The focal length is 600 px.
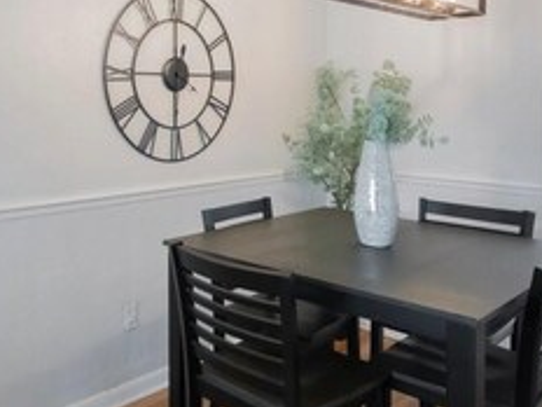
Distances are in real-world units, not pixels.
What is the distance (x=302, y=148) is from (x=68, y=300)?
1.70 metres

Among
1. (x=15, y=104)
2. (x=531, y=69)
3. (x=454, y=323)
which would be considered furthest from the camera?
(x=531, y=69)

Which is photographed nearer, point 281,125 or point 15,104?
point 15,104

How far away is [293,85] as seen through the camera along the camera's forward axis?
389 cm

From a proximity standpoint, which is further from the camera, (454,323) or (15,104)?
(15,104)

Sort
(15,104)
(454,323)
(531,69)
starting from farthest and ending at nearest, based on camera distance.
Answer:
(531,69), (15,104), (454,323)

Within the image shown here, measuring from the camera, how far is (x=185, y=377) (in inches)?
82.3

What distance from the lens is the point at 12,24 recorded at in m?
2.24

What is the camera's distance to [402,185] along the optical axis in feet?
13.1

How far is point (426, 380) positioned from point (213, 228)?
982 mm

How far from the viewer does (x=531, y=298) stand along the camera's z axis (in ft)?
5.90

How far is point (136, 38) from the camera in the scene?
109 inches

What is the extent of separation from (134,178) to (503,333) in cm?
167

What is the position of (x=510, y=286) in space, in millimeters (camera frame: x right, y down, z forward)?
(676, 219, 2008)

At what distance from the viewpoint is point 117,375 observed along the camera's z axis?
9.66 feet

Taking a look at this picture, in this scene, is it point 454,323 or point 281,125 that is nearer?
point 454,323

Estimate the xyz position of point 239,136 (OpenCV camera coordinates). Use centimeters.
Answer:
(-21, -40, 352)

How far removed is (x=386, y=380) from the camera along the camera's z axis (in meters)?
2.15

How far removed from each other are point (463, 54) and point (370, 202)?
1.71m

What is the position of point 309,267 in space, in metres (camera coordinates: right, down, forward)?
(0.10, 0.19, 2.09)

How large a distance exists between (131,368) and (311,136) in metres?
1.60

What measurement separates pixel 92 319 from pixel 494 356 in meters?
1.62

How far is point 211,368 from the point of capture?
2.00 meters
